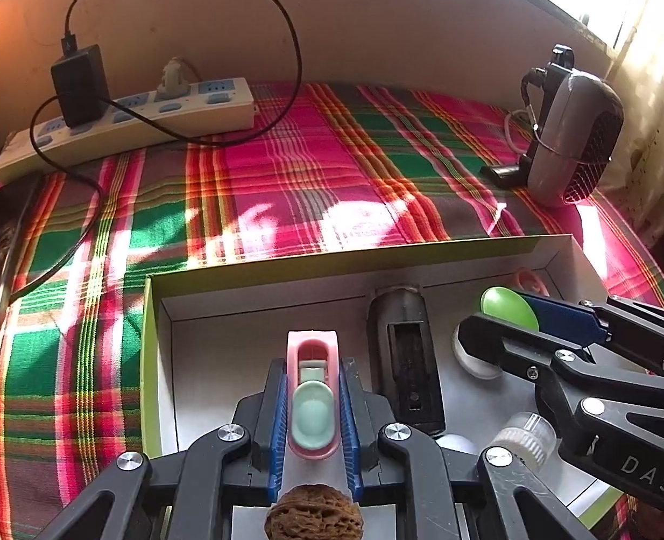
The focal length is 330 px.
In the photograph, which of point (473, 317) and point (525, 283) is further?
point (525, 283)

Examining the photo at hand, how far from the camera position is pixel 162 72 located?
0.933 feet

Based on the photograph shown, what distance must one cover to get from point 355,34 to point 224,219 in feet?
0.98

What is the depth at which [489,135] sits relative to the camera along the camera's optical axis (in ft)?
1.12

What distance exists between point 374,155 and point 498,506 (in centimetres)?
25.3

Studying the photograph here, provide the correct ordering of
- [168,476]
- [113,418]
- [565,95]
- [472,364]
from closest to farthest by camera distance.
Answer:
[168,476], [113,418], [472,364], [565,95]

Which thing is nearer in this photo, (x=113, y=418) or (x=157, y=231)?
(x=113, y=418)

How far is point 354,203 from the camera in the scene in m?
0.21

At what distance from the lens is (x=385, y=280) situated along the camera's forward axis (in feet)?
0.51

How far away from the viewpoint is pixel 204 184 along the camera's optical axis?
20.4 centimetres

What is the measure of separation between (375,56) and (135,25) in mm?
282

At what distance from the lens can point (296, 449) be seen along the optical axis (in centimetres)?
9.6

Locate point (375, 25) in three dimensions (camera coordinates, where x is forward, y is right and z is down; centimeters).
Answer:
(31.4, 5.7, -29.1)

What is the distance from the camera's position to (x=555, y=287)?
0.19m

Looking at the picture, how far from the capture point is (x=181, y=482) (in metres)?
0.06

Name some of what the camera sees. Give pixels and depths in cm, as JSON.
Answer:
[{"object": "walnut", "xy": [313, 520], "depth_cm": 7.9}, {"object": "black holder", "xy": [405, 358], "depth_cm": 12.3}]

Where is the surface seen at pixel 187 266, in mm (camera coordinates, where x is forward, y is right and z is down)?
(160, -75, -2)

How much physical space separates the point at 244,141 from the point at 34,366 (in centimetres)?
21.5
